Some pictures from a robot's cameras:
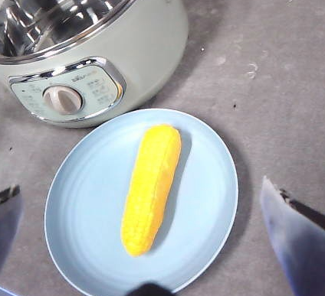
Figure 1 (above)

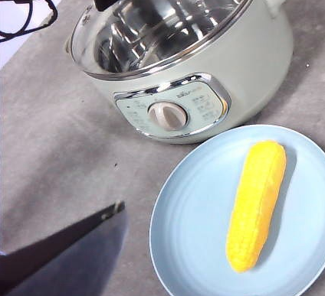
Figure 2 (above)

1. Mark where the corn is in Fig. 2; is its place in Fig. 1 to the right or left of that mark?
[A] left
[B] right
A
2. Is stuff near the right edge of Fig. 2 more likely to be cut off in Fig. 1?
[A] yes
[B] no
B
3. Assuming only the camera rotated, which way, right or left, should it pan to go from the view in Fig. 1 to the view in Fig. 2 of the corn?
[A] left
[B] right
A
